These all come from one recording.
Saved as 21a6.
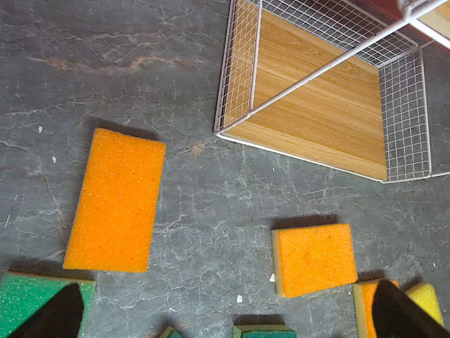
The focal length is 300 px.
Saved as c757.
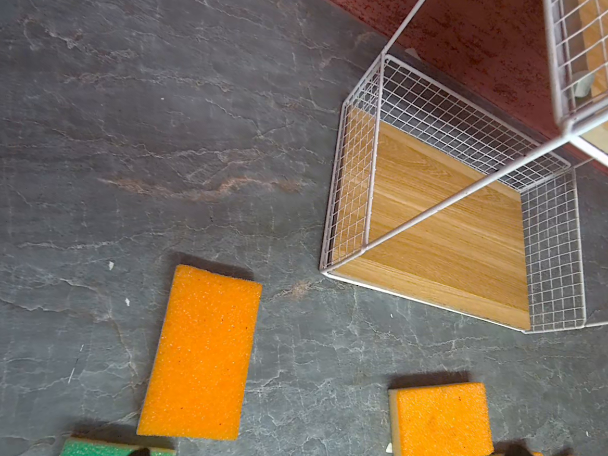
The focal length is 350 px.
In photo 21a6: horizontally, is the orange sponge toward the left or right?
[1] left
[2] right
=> 1
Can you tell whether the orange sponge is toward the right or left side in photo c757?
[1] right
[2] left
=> 2
